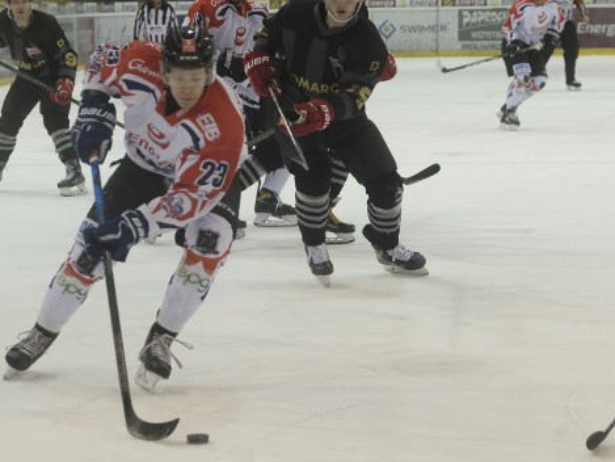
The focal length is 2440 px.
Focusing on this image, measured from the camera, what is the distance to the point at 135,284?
809cm

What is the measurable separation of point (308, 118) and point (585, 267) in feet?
4.91

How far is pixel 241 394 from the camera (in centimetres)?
571

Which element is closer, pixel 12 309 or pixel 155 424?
pixel 155 424

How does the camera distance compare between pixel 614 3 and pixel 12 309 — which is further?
pixel 614 3

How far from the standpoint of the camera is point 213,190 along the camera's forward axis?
5.32 metres

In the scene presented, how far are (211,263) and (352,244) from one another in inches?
153

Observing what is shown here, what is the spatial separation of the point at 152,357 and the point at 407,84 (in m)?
18.8

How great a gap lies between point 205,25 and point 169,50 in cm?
489

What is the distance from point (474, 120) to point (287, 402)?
12.7m

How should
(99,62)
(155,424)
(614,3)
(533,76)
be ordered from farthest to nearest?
(614,3), (533,76), (99,62), (155,424)

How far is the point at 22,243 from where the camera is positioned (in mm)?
9456

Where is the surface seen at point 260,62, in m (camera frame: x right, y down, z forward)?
(-0.15, -0.55, 7.99)

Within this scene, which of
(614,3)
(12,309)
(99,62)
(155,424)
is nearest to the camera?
(155,424)

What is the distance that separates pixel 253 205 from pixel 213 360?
4889 millimetres

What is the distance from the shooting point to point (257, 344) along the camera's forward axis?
6.59 m

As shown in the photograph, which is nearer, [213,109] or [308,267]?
[213,109]

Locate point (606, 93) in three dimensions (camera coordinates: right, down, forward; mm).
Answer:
(2655, -1217, 21755)

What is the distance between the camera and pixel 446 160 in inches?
554

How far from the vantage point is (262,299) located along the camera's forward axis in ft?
25.1

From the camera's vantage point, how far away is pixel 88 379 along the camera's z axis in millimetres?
5900

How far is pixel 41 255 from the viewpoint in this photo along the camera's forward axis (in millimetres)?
9020

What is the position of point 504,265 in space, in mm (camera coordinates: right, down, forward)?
(696, 123, 8663)
